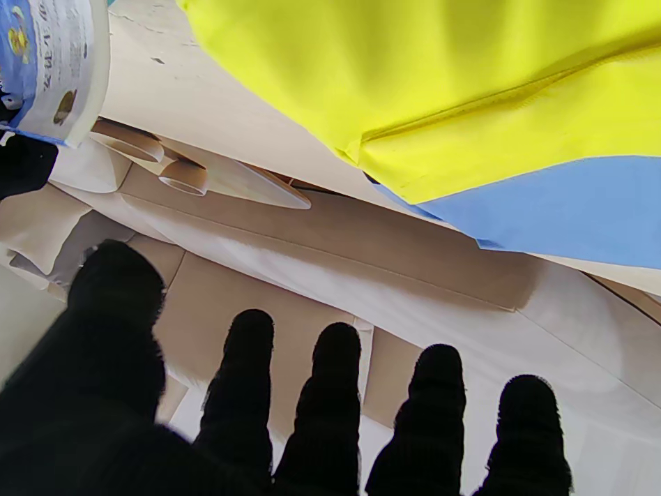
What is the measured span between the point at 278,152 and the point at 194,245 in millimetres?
318

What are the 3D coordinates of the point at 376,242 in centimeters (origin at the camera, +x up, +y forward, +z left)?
(0.9, 61.0, -7.3)

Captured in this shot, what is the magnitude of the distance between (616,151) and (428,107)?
92 millimetres

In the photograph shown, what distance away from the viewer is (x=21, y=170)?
0.343 metres

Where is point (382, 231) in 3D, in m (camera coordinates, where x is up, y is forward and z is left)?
(0.027, 0.616, -0.083)

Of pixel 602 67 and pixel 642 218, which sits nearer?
pixel 602 67

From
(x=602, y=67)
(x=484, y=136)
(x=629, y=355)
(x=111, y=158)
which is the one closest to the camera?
(x=602, y=67)

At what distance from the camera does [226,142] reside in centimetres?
59.2

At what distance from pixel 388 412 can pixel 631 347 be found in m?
0.335

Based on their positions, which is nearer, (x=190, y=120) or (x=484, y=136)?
(x=484, y=136)

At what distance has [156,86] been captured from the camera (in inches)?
19.22

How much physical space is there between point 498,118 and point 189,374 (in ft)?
1.987

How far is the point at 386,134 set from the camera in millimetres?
243

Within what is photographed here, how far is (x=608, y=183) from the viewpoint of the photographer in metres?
0.207

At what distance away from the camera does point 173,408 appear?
23.88 inches

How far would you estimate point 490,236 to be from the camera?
1.076 feet

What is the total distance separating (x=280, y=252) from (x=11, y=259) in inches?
26.69

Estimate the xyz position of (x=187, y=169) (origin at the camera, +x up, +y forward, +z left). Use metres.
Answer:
(0.170, 0.831, 0.313)

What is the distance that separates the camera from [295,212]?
68.9 cm

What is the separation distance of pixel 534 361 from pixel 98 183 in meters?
0.930

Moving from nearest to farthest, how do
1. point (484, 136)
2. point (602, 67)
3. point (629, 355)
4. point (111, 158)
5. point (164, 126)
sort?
1. point (602, 67)
2. point (484, 136)
3. point (629, 355)
4. point (164, 126)
5. point (111, 158)

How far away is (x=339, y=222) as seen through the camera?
64.8cm
